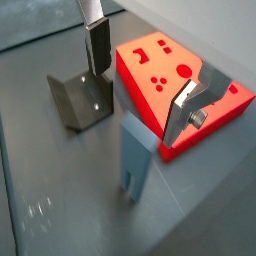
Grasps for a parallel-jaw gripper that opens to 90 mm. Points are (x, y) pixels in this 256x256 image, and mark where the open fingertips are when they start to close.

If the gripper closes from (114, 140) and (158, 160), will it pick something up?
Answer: Yes

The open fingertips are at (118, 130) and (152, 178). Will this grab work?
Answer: Yes

